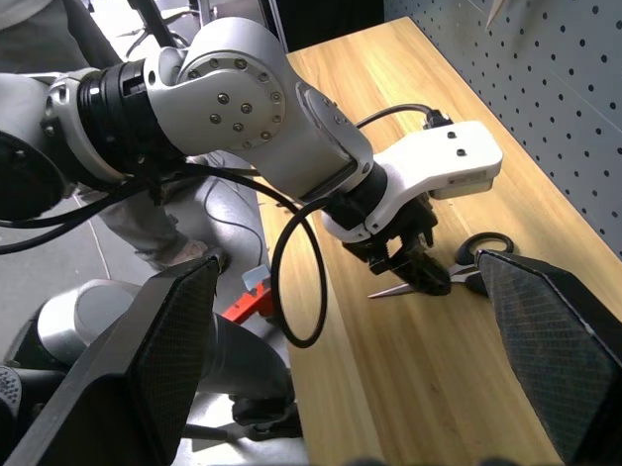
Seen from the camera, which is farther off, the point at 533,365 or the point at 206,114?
The point at 206,114
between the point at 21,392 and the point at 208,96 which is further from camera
The point at 21,392
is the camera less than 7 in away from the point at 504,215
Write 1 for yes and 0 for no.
0
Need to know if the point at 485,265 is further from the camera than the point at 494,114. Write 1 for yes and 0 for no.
0
